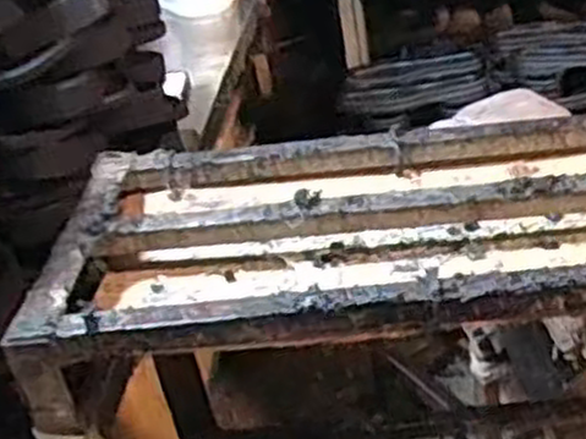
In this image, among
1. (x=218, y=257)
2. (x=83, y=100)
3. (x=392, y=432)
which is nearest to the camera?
(x=218, y=257)

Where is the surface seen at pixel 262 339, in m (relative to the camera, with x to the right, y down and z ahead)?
(-0.017, 0.072, 0.555)

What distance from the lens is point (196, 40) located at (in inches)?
56.58

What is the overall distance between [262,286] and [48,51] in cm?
29.0

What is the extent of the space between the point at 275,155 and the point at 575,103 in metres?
1.017

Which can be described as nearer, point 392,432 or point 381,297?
point 381,297

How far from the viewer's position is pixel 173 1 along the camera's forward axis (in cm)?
143.2

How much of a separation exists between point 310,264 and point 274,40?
1890mm

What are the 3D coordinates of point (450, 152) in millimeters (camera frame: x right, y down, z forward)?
(125, -53, 697)

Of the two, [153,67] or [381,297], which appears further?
[153,67]

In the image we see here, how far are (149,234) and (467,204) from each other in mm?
227

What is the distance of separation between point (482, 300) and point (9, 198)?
0.424 m

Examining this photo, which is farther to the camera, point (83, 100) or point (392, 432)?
point (392, 432)

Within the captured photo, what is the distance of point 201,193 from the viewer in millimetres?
730

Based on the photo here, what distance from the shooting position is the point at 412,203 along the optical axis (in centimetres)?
61.7

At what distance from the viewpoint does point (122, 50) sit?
83.9 cm

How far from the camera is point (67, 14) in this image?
76.3 cm

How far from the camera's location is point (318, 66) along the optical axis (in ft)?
8.100

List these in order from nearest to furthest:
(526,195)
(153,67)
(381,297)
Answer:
(381,297), (526,195), (153,67)

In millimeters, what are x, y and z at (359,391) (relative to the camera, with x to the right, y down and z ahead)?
(125, 319, 1675)

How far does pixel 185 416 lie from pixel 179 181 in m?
0.262

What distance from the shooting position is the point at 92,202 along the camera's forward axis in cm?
68.2

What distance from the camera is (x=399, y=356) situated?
159.0cm
